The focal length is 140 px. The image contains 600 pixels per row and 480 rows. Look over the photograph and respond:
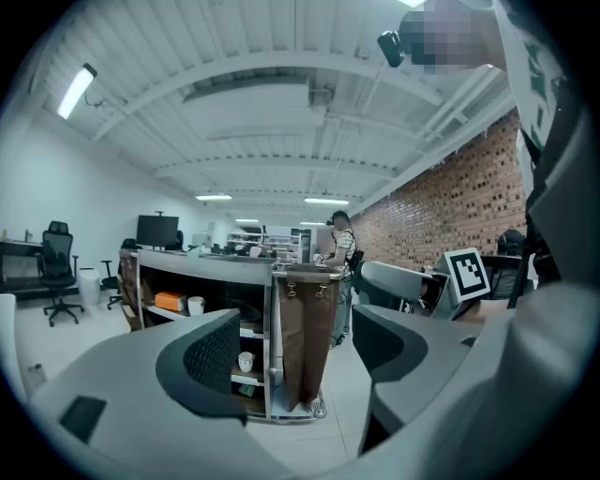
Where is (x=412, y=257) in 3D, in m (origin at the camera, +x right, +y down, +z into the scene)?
(2.018, 0.342, 2.114)

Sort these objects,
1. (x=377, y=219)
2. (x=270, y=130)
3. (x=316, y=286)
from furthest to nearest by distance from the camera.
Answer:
(x=377, y=219) → (x=270, y=130) → (x=316, y=286)

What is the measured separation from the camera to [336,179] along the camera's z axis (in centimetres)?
337.9

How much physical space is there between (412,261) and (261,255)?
3.231m

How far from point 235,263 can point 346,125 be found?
1.987 metres

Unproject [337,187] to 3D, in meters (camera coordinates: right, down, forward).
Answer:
(1.125, -1.437, 3.837)

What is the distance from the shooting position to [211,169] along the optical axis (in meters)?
2.613

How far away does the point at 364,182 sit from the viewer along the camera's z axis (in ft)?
10.884

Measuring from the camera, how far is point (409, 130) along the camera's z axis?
1330 mm

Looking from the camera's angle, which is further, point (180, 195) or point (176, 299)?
point (180, 195)

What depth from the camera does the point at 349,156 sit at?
7.968 feet

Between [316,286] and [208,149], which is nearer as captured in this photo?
[316,286]

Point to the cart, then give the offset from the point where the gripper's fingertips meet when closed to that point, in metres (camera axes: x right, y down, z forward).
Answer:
(217, 267), offset (-0.348, 0.070, 0.427)

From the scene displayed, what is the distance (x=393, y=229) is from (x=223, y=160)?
3889 millimetres

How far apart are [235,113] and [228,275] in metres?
1.739

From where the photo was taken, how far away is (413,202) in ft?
6.924

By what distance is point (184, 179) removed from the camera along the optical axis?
328.0cm

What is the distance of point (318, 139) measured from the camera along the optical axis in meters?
2.056
